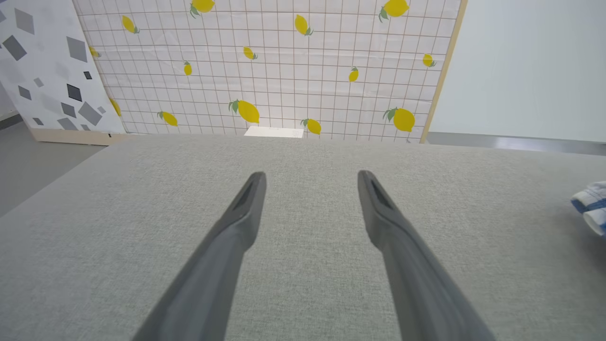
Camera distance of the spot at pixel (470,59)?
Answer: I'd estimate 88.4 centimetres.
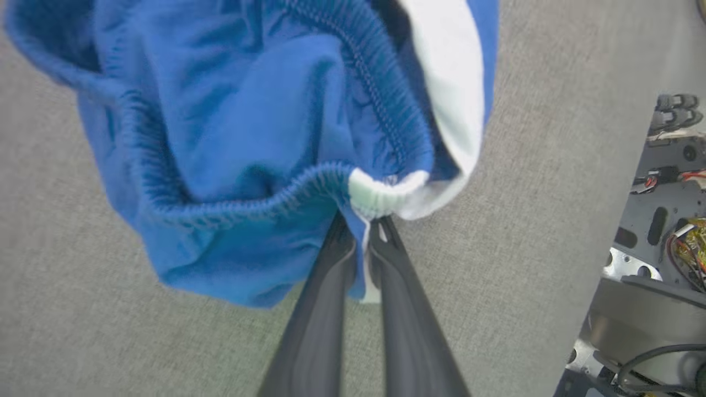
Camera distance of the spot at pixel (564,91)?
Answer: I'd estimate 14.2 centimetres.
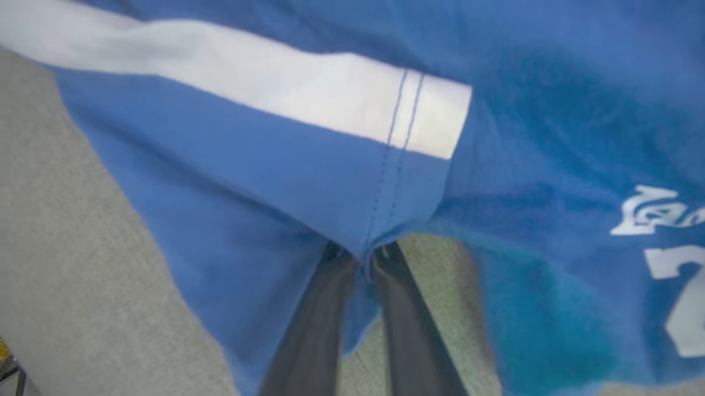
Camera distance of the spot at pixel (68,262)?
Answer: I'd estimate 11.9 centimetres.
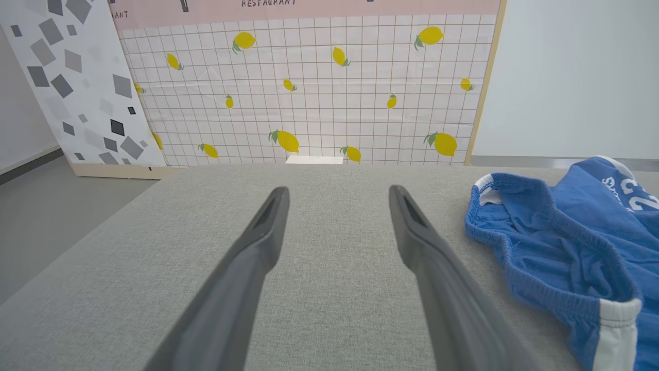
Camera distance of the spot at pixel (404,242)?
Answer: I'd estimate 9.0 centimetres.
